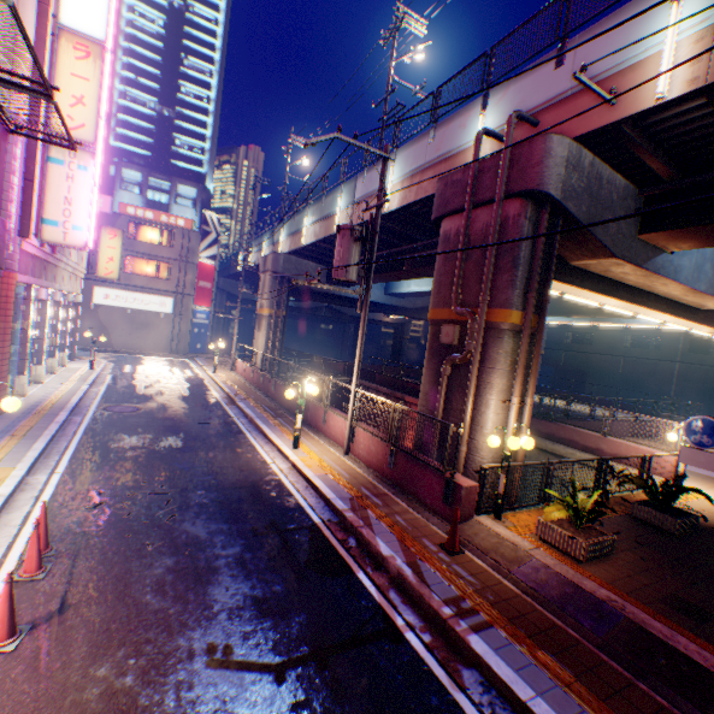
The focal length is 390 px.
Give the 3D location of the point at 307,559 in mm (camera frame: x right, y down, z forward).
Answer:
(-898, 3684, 7024)

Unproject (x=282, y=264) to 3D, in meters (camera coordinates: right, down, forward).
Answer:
(-5.49, -6.85, 28.43)

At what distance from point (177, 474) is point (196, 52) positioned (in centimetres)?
7253

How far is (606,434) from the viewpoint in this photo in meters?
16.1

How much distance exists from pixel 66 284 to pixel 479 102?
2084 centimetres

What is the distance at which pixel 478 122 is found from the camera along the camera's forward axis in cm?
1204

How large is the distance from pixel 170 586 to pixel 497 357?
8.36 meters

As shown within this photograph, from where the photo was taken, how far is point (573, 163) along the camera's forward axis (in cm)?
934

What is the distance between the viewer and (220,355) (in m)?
38.4

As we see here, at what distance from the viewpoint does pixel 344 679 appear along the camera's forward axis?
4669 millimetres

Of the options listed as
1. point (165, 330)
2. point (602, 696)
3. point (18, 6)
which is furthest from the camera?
point (165, 330)

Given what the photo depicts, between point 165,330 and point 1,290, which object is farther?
point 165,330

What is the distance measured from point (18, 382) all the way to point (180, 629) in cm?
1424

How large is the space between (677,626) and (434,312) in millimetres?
8613

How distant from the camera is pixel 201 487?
9422 millimetres

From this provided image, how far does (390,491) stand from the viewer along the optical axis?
33.1ft

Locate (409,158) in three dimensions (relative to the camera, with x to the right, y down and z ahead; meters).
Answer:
(2.10, -7.86, 15.22)

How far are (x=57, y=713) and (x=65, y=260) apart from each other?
19.4 meters

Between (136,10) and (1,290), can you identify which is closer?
(1,290)

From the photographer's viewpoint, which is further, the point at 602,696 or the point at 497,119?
the point at 497,119

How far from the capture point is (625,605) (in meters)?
6.14

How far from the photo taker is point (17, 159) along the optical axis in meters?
11.5

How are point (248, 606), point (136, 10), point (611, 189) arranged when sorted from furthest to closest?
point (136, 10) > point (611, 189) > point (248, 606)
